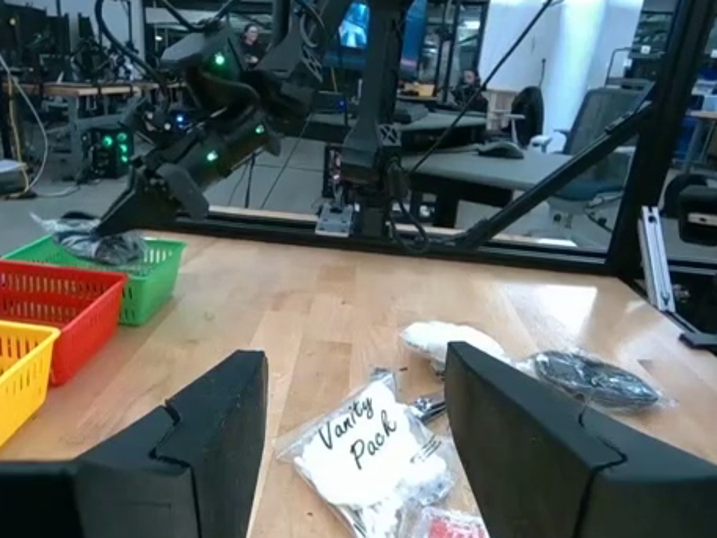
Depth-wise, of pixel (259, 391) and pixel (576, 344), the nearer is pixel (259, 391).
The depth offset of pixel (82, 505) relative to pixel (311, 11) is -0.51 m.
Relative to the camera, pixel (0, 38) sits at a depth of 3.49 m.
